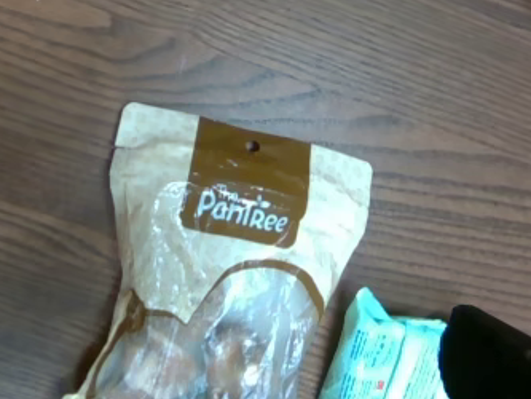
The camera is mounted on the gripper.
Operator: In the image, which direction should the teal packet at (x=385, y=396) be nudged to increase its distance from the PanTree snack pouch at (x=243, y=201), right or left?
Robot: Right.
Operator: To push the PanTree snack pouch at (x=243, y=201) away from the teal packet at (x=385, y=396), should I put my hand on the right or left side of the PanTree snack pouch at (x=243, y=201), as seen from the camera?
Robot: Right.
